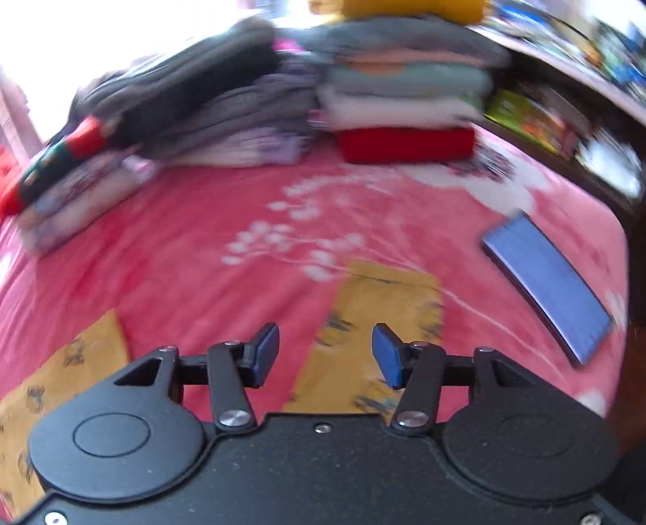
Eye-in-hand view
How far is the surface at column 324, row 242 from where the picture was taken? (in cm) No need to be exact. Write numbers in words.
Twenty-seven centimetres.
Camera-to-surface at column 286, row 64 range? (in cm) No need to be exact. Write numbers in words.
Twenty-eight centimetres.
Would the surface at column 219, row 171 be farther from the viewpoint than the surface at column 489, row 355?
Yes.
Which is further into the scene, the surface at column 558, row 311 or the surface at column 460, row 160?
The surface at column 460, row 160.
